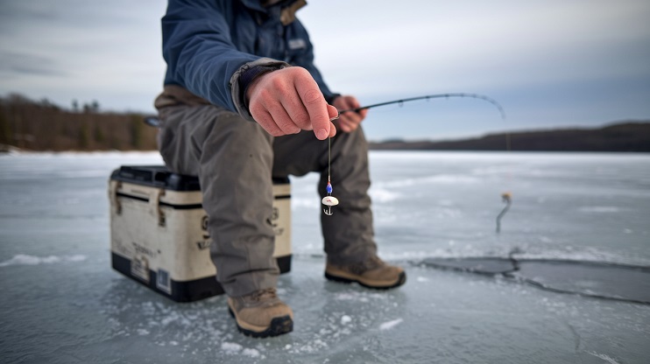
lens-to-brown leather boot near 367,274 distance - 5.5 feet
the white tackle box max extent - 1.8 feet
the tackle box lid maximum length - 1.8 feet
point-to-point distance the brown leather boot near 367,274–the tackle box lid near 163,178 - 2.3 feet
